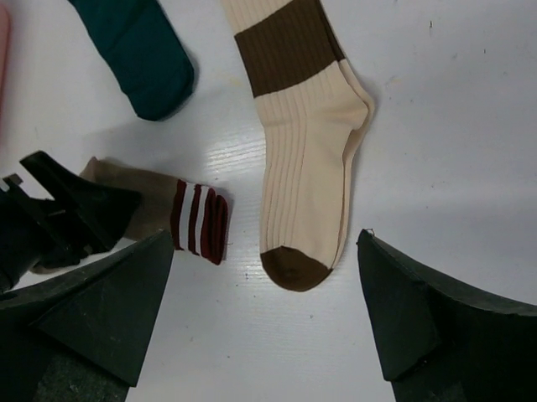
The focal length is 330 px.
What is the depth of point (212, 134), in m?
0.329
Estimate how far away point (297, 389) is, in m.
0.332
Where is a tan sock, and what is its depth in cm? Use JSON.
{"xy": [310, 110], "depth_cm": 29.1}
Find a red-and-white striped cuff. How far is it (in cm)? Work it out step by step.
Location: (198, 219)
Opposite edges: (193, 253), (206, 187)
Span in pixels = √((206 - 193)² + (253 - 187)²) = 67 px
True span ≈ 7.0 cm
Distance from the camera = focal length × true span / span in pixels = 330 × 7.0 / 67 = 34.5 cm
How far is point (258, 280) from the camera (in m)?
0.333
